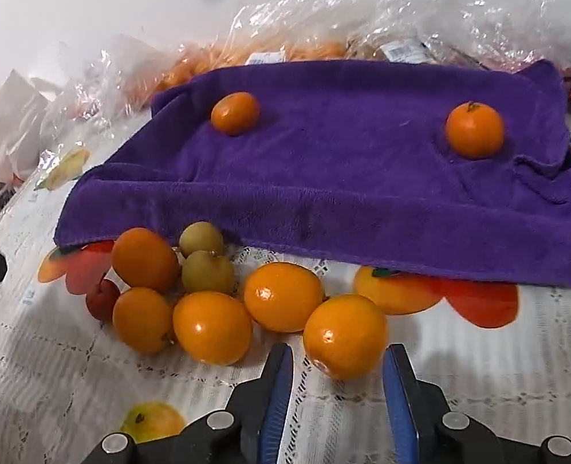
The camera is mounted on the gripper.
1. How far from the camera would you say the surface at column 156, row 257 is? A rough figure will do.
About 0.18 metres
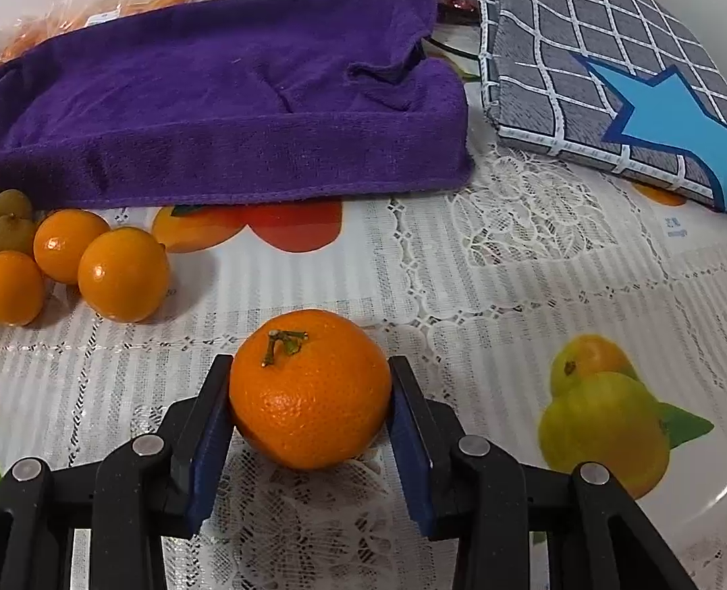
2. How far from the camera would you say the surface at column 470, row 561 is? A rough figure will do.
About 0.05 metres
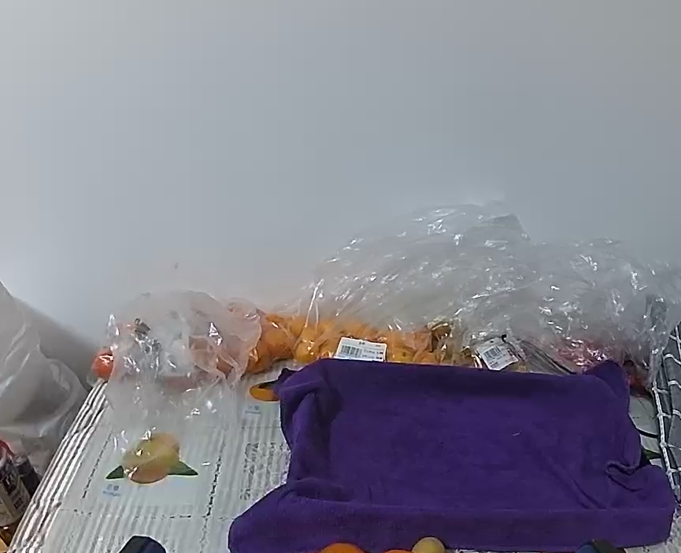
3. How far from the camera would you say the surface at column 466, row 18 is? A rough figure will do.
About 0.54 metres
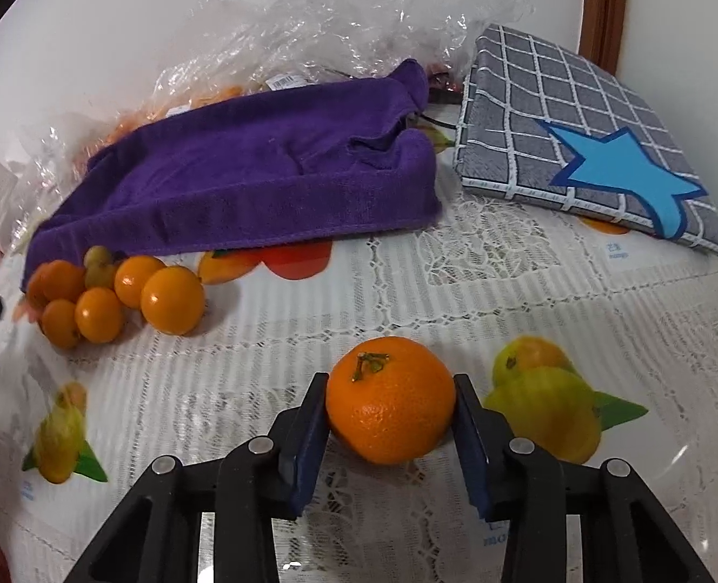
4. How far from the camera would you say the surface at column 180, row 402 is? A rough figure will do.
About 0.13 metres
